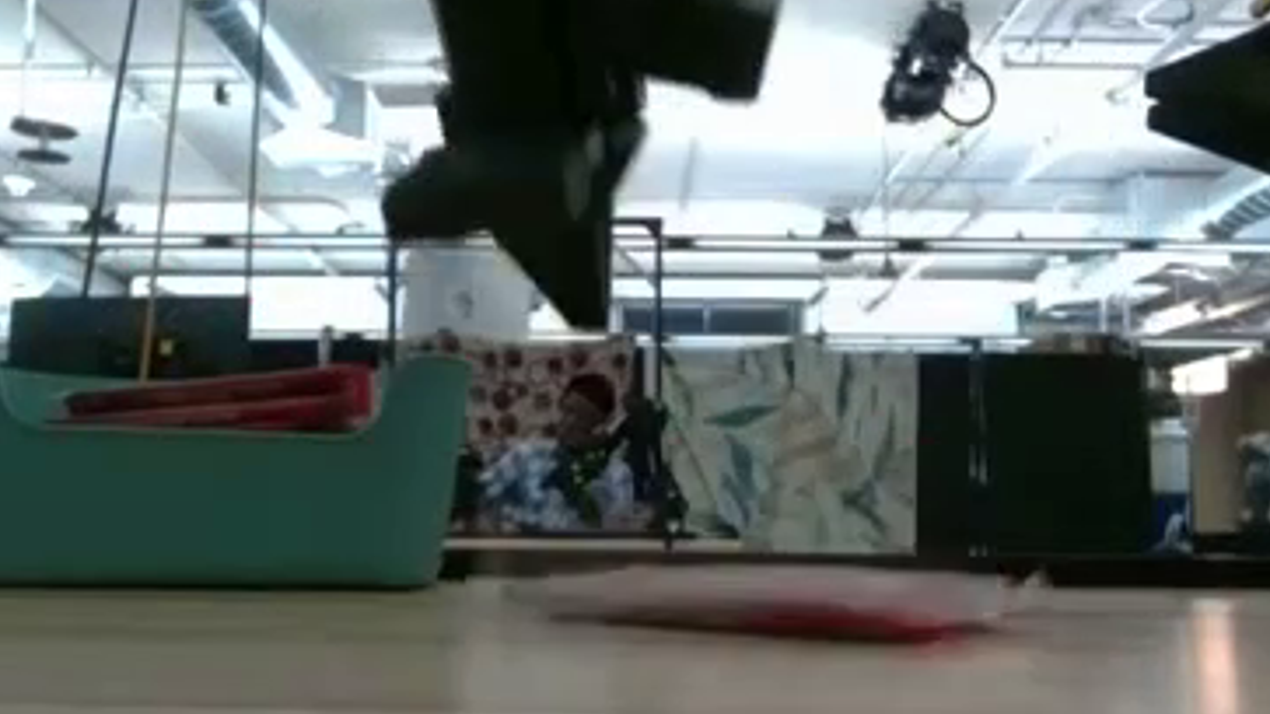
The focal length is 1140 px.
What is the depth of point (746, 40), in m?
0.347
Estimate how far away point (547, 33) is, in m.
0.355
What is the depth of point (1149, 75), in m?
0.460
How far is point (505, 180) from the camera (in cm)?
30.9
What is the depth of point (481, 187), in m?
0.311
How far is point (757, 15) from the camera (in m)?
0.343
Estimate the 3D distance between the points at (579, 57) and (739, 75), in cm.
5.0
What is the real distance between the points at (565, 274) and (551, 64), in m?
0.079
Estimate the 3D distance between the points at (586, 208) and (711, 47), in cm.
7.5
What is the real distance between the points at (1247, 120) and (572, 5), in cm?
29.8
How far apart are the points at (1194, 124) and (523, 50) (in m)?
0.294
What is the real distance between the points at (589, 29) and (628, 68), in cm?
1.8
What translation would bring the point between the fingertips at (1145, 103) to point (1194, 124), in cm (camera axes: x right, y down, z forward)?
2.0, 0.9, 0.0
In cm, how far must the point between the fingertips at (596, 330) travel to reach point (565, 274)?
3.2
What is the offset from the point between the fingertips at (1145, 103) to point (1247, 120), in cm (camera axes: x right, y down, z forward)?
3.9, 0.9, -0.6
